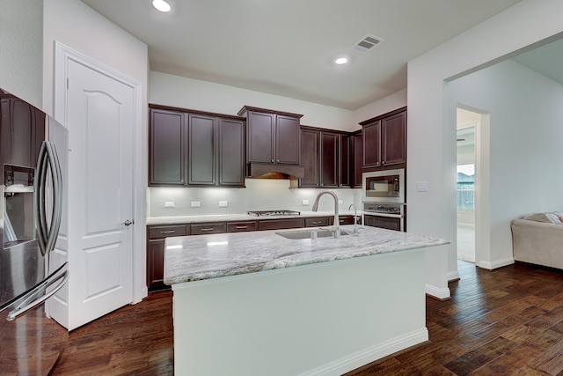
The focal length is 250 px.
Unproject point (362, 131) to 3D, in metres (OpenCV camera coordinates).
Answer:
(1.37, -0.95, 4.12)

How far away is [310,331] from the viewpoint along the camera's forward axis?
1.61 metres

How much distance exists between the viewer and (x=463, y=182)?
865cm

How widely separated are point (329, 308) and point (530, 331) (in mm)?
2058

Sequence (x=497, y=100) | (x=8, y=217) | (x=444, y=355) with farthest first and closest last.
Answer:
1. (x=497, y=100)
2. (x=444, y=355)
3. (x=8, y=217)

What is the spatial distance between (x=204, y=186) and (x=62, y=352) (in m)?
2.23

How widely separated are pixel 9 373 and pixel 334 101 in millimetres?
5101

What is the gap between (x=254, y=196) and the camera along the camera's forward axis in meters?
4.25

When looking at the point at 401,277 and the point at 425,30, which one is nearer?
the point at 401,277

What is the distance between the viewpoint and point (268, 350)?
1493mm

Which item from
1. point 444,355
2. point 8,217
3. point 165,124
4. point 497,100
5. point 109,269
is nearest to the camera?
point 8,217

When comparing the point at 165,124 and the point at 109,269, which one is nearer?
the point at 109,269

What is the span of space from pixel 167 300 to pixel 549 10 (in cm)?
467

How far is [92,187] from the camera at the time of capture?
2.40 metres

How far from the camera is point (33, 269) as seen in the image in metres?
1.38

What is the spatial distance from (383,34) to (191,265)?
3.09m

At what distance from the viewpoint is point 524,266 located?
407 centimetres

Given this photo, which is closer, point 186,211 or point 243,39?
point 243,39

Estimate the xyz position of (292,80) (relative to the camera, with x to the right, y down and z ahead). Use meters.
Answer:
(0.18, -1.73, 3.95)

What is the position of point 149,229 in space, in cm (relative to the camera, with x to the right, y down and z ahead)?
(-162, 51, 303)

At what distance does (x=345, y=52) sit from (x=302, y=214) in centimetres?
247

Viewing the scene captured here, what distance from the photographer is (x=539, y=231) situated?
3.88m

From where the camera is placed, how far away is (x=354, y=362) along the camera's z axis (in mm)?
1757
